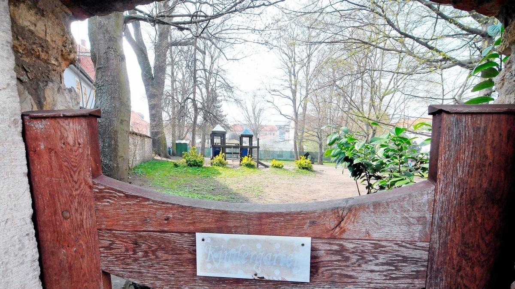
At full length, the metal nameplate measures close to 294 millimetres.
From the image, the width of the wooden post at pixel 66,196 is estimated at 156 millimetres.
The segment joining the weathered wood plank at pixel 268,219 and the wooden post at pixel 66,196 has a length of 538 millimetres.
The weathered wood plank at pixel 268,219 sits 660 millimetres from the camera.
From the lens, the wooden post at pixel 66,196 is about 672 millimetres away.
